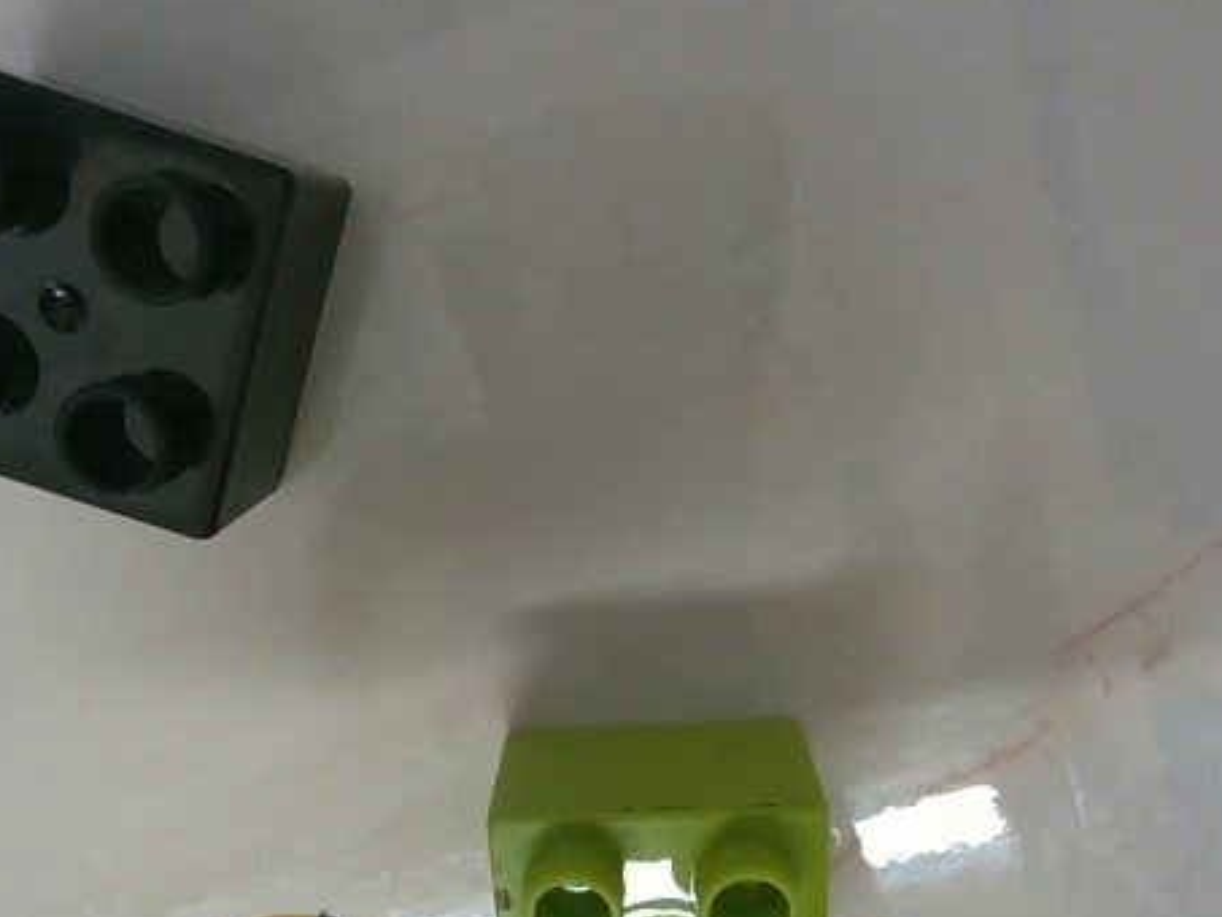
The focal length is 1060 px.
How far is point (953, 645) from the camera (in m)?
0.110
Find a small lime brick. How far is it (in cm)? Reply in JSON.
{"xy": [659, 907], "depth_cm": 9.9}
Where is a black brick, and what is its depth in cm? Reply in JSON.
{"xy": [90, 287], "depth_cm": 8.4}
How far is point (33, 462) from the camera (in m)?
0.089
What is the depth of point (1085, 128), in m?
0.094
